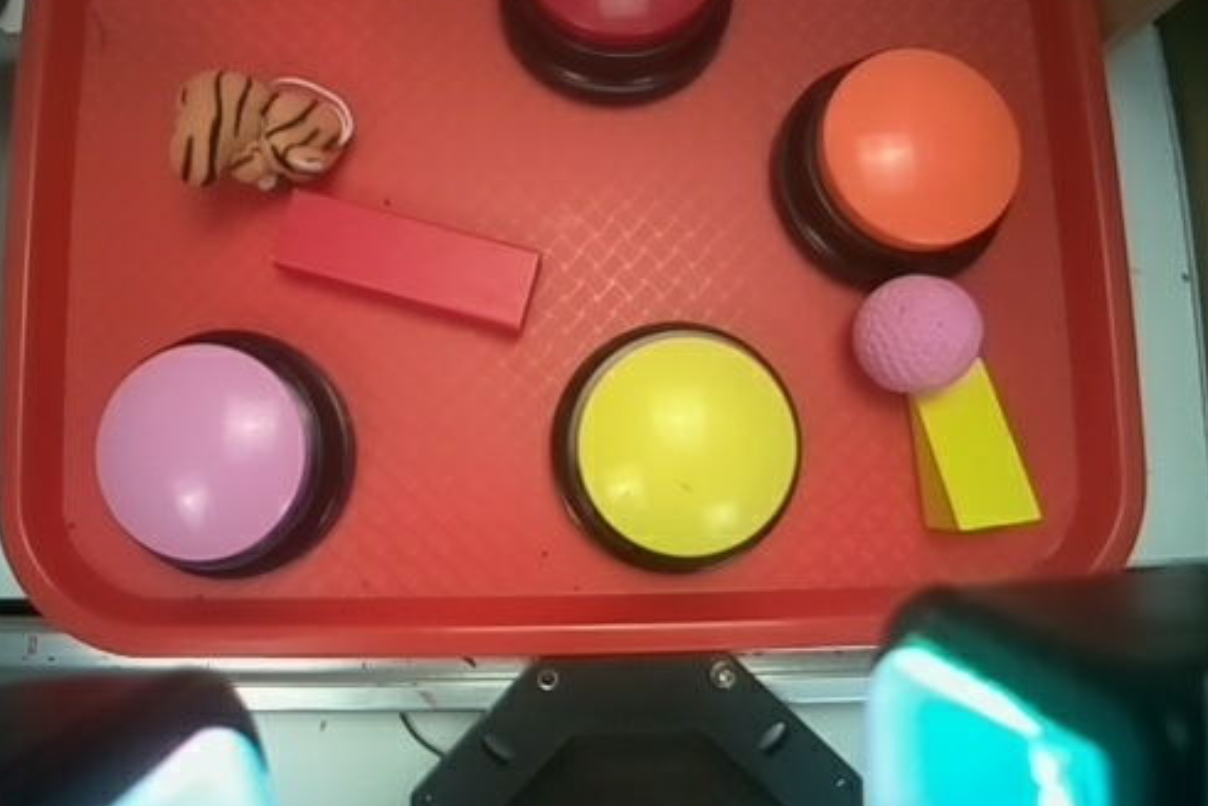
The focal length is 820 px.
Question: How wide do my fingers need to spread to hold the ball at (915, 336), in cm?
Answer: Roughly 4.2 cm.

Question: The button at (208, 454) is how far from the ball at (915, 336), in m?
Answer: Roughly 0.231 m.

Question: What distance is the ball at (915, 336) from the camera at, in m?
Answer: Roughly 0.264 m.

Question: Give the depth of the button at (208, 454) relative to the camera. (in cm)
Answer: Roughly 25.6 cm.

